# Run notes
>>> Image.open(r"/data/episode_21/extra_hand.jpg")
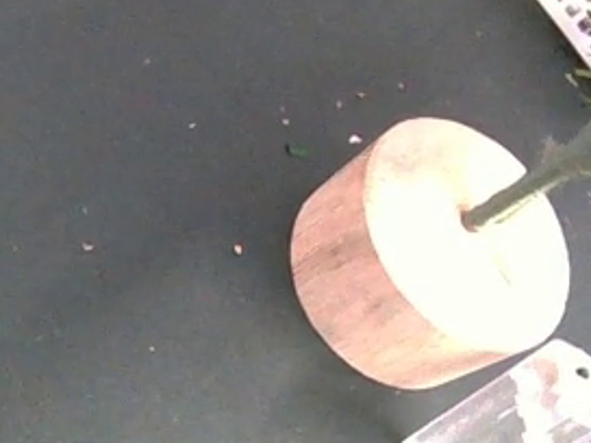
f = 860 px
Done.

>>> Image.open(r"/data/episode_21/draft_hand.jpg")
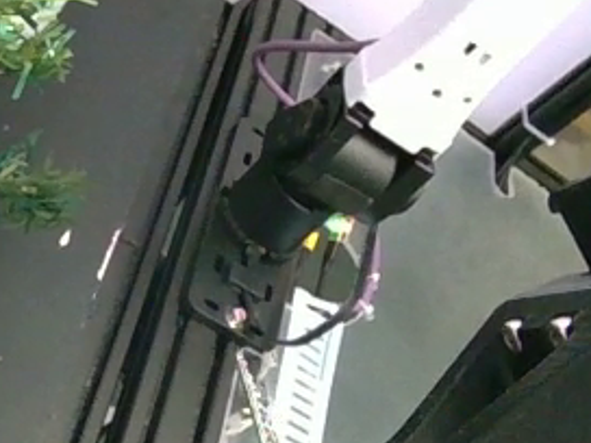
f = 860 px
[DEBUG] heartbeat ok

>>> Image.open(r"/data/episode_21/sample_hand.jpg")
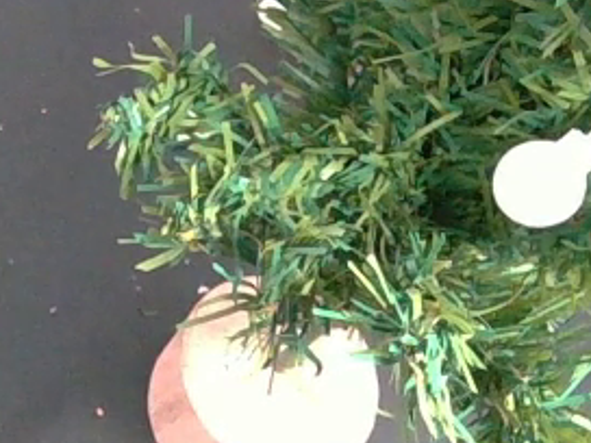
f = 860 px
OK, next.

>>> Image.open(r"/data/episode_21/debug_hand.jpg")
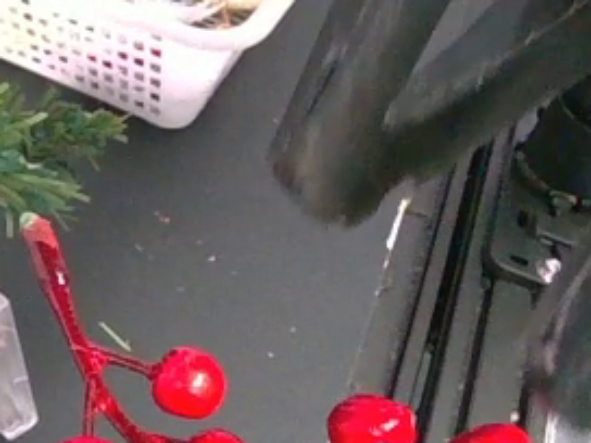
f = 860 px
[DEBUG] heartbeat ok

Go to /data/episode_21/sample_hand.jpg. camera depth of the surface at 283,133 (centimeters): 20.8
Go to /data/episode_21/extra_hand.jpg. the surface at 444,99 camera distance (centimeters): 43.0
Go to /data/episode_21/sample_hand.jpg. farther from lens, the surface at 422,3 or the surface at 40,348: surface at 40,348
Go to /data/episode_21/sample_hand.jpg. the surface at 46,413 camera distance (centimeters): 36.8
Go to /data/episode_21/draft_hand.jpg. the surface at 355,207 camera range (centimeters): 53.1
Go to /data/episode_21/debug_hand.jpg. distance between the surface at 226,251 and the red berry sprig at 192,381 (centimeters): 39.4
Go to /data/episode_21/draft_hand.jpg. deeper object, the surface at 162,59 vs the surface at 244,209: surface at 162,59
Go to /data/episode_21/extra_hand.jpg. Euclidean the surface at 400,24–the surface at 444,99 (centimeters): 4.3
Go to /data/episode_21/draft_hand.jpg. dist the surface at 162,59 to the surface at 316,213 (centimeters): 20.4
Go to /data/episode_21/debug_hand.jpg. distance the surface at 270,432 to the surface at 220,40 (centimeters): 20.0
